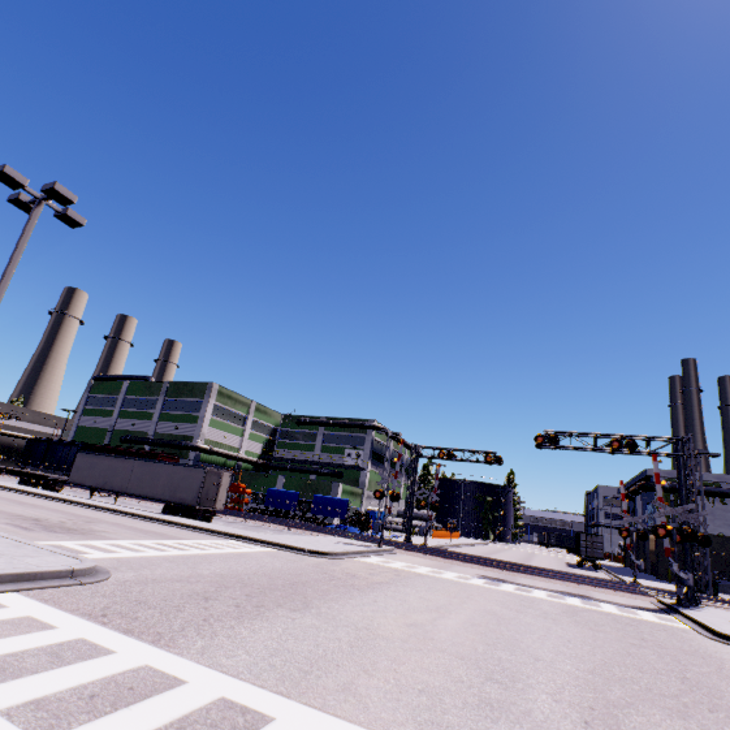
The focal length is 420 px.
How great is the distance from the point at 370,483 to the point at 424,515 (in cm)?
1269

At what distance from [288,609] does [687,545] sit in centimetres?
2317

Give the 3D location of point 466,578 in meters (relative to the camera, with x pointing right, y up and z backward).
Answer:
(5.08, -10.84, -20.48)

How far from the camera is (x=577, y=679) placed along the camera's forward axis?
25.5ft

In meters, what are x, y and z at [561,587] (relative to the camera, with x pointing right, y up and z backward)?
(11.00, -12.62, -22.87)

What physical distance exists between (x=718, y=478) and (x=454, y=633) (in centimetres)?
4501

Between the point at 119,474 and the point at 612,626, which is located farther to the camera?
the point at 119,474

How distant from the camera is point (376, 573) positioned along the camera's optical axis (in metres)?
17.6

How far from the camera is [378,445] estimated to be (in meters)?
62.4

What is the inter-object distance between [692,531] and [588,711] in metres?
19.6

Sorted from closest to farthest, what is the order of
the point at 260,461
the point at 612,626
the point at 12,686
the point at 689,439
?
the point at 12,686, the point at 612,626, the point at 689,439, the point at 260,461

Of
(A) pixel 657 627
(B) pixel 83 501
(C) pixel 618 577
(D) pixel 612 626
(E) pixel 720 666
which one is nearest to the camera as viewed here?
(E) pixel 720 666

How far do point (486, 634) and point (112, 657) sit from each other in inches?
330

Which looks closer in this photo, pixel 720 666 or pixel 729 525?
pixel 720 666

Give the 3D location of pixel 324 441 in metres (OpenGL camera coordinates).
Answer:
(-6.15, -11.99, -62.46)

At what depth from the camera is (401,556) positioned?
26687 millimetres

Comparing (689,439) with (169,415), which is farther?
(169,415)

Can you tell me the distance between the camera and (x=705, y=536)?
21.3 m

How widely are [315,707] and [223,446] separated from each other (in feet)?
175

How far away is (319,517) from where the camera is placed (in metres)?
49.7

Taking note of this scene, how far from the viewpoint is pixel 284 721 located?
473 centimetres

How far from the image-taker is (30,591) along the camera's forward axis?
8070 millimetres

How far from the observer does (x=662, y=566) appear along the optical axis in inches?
1573
